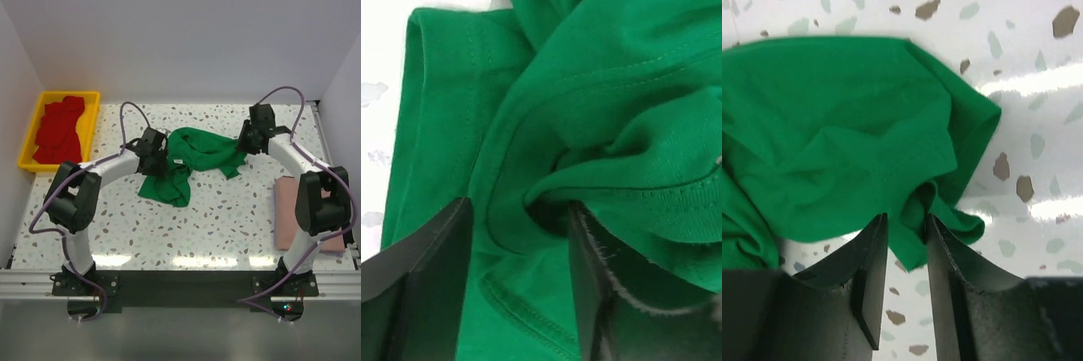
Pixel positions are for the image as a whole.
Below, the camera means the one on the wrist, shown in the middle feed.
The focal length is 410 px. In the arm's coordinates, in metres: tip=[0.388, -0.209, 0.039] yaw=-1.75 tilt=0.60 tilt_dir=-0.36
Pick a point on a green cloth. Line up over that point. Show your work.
Green cloth: at (650, 20)
Going straight down, the gripper lands at: (518, 206)
Gap right in the picture ≈ 0.030 m
Gap up in the picture ≈ 0.064 m
Picture right, in the arm's axes = (cos(yaw), sin(yaw)) = (cos(-1.75), sin(-1.75)) = (-0.178, -0.984)
Picture up, in the arm's axes = (-sin(yaw), cos(yaw)) = (0.984, -0.178)
Move = gap right × picture right + gap up × picture up = 0.030 × (-0.178, -0.984) + 0.064 × (0.984, -0.178) = (0.058, -0.041) m
Target = tip + move = (0.388, -0.209) + (0.058, -0.041) = (0.446, -0.250) m
Distance to move = √(0.058² + (-0.041)²) = 0.071 m
Lined up already (within 0.02 m)? 0.071 ≥ 0.02, so no
